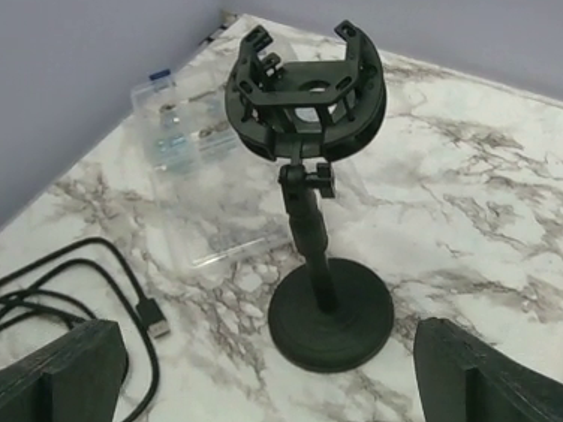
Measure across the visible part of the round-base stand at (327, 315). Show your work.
Physical size ≈ 10.8 cm
Opposite edges: (268, 315), (393, 315)
Size in the image = 393 − 268 = 125 px
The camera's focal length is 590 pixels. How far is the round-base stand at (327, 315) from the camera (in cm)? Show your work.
Depth = focal length × physical size / size in the image = 590 × 10.8 / 125 = 51.0 cm
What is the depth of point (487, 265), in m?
0.523
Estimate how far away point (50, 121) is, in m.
0.704
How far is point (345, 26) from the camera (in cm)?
36.7
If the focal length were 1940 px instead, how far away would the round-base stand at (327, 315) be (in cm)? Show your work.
Depth = focal length × physical size / size in the image = 1940 × 10.8 / 125 = 167.6 cm
